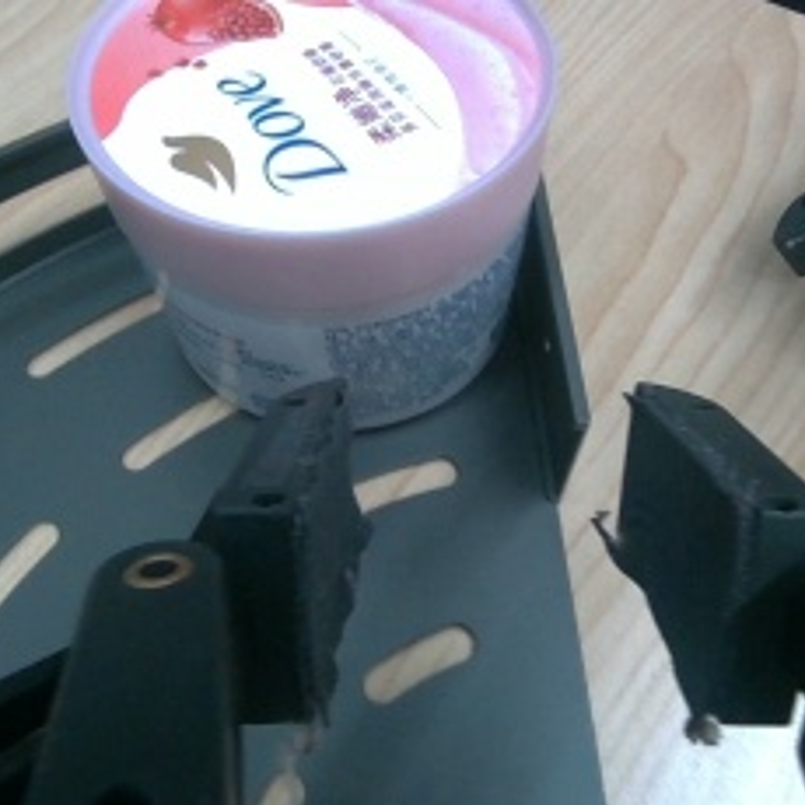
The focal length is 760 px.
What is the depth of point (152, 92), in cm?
14.5
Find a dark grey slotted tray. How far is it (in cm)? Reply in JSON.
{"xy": [460, 761], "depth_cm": 15.3}
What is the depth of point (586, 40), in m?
0.271
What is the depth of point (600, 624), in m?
0.168
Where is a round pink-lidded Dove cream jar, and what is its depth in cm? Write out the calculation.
Location: (309, 131)
Endpoints: (113, 213), (526, 213)
Span in pixels = 526 − 113 = 413 px
True span ≈ 7.9 cm
Distance from the camera = focal length × true span / span in pixels = 760 × 7.9 / 413 = 14.5 cm
